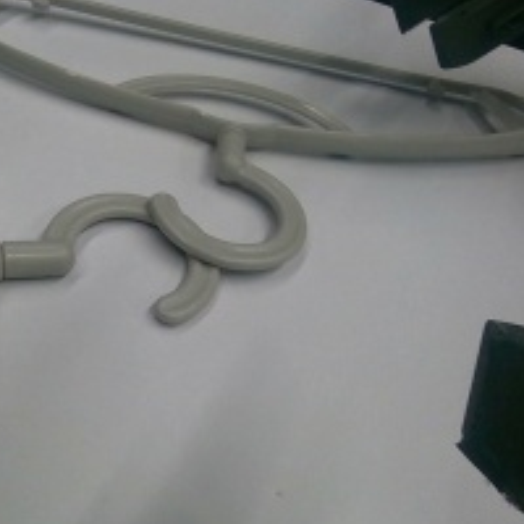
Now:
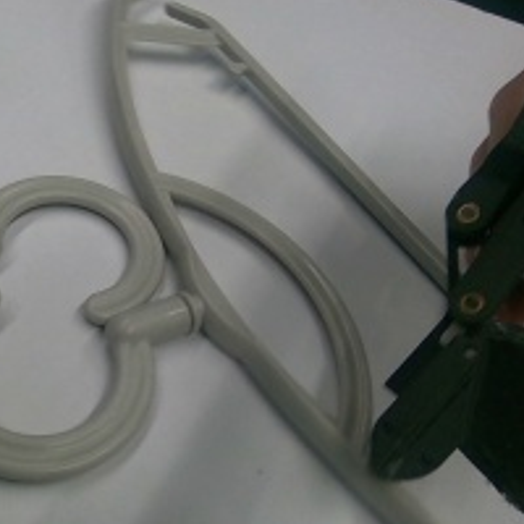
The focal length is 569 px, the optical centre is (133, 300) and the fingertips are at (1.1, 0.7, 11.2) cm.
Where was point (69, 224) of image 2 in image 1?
[128, 235]
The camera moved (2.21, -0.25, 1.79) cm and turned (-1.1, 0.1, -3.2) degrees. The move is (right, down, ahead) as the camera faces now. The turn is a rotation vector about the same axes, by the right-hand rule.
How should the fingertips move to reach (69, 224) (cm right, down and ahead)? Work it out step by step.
Same point in image 1: (128, 235)
Lens distortion: small
Without the rotation = (128, 235) rotated by (1.1, -0.1, 3.2) degrees = (131, 224)
Shift in x = 131 − 69 = 62 px
Pixels from centre = 131 − 133 = -2 px
Depth = (focal length × move right − pixels from centre × move ahead) ÷ shift = (569 × 2.21 − (-2) × 1.79) ÷ 62 = (1257.49 − (-3.58)) ÷ 62 = 1261.07 ÷ 62 = 20.3 cm
Right of the camera = (x − centre x) × depth ÷ focal length = (69 − 133) × 20.3 ÷ 569 = -2.3 cm
Down from the camera = (y − centre y) × depth ÷ focal length = (224 − 300) × 20.3 ÷ 569 = -2.7 cm
From the fingertips = (right, down, depth) − fingertips = (-2.3, -2.7, 20.3) − (1.1, 0.7, 11.2) = (-3.4, -3.4, 9.1) cm
Between the fingers? no
